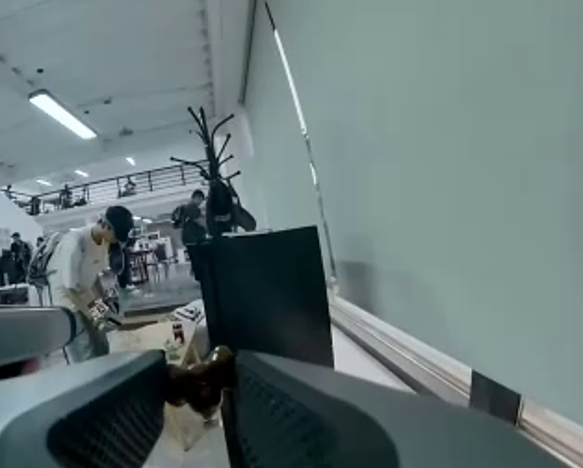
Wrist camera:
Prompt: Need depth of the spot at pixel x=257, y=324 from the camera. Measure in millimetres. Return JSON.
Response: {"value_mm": 870}

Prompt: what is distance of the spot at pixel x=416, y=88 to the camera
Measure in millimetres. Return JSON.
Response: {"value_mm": 627}

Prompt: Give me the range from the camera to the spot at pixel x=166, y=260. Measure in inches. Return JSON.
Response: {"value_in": 189.5}

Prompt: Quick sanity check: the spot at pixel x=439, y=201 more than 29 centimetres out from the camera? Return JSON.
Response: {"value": true}

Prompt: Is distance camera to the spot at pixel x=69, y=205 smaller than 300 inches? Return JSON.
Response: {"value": true}

